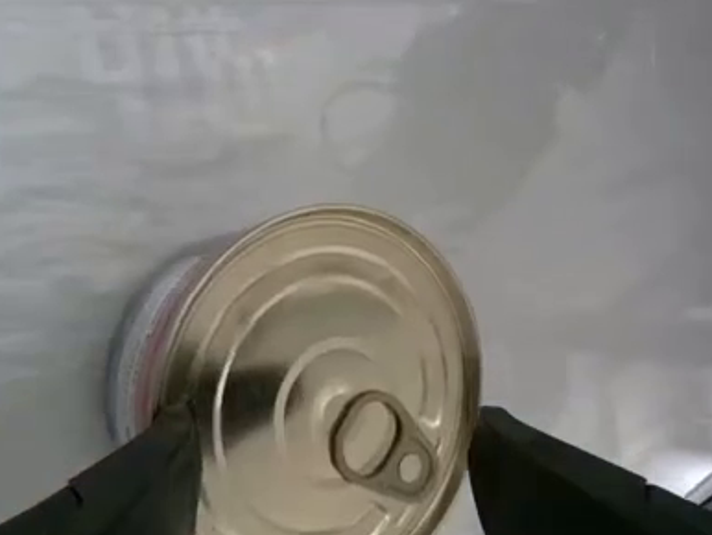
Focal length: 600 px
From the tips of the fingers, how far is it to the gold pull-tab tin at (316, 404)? 0.010m from the fingertips.
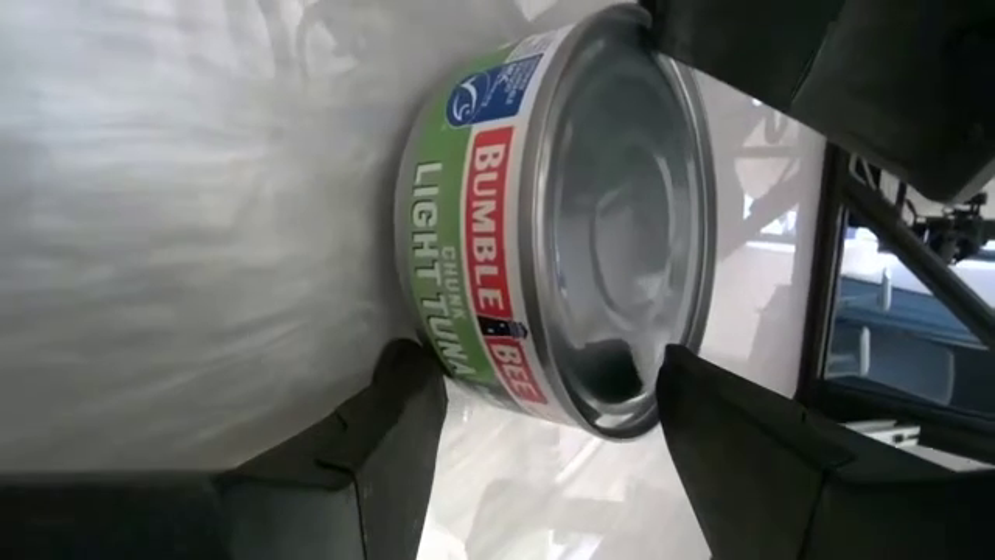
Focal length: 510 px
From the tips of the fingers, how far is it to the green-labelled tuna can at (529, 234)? 0.043m from the fingertips.
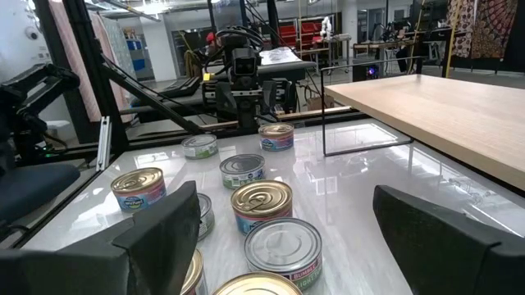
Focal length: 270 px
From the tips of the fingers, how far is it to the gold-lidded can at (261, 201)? 0.249m from the fingertips.
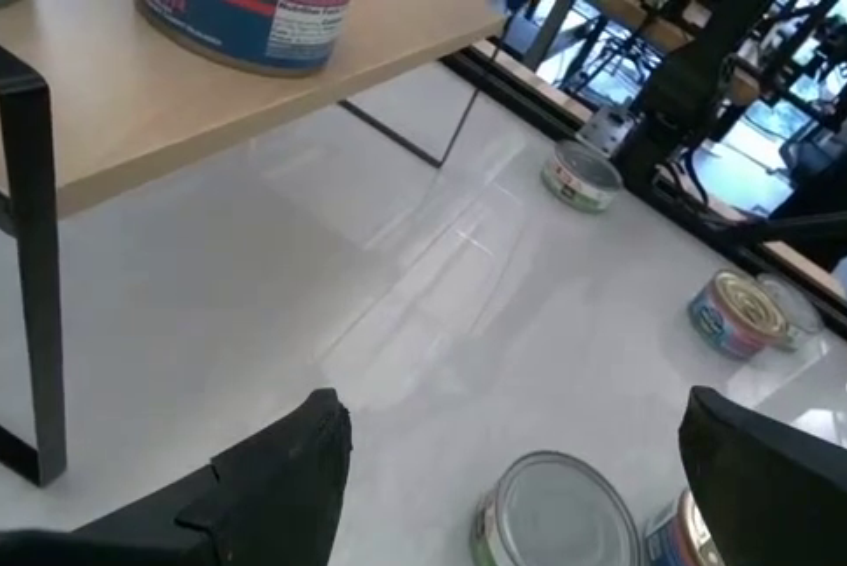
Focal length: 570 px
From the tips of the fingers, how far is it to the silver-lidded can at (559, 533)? 0.205m from the fingertips.
